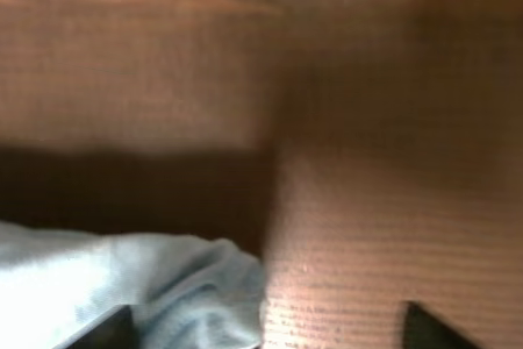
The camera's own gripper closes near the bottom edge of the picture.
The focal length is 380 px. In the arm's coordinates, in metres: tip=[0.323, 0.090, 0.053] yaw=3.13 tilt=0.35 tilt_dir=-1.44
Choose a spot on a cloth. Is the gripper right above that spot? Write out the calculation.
Cloth: at (7, 286)
Going straight down, the gripper lands at: (274, 266)
Gap right in the picture ≈ -0.098 m
Gap up in the picture ≈ -0.003 m
Picture right, in the arm's axes = (cos(yaw), sin(yaw)) = (cos(3.13), sin(3.13)) = (-1.000, 0.012)
Picture up, in the arm's axes = (-sin(yaw), cos(yaw)) = (-0.012, -1.000)
Move = gap right * picture right + gap up * picture up = -0.098 * (-1.000, 0.012) + (-0.003) * (-0.012, -1.000) = (0.098, 0.002) m
Goal = tip + move = (0.323, 0.090) + (0.098, 0.002) = (0.421, 0.092) m
Length of the move = sqrt(0.098^2 + 0.002^2) = 0.098 m
Lined up (within 0.02 m)? 0.098 >= 0.02, so no
